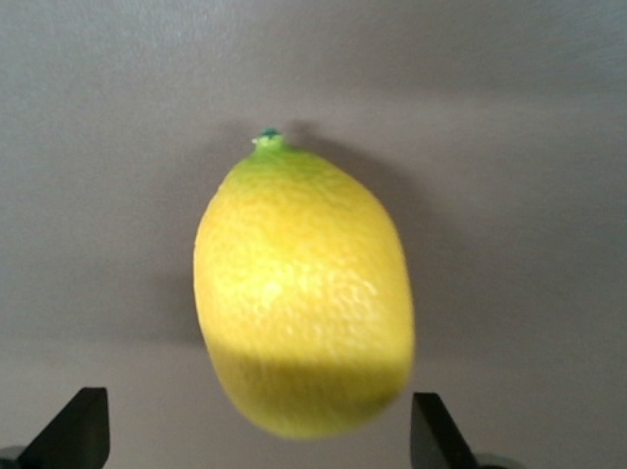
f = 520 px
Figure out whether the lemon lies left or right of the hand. right
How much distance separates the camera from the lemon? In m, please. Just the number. 0.123
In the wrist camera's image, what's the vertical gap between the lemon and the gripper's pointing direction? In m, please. 0.047 up
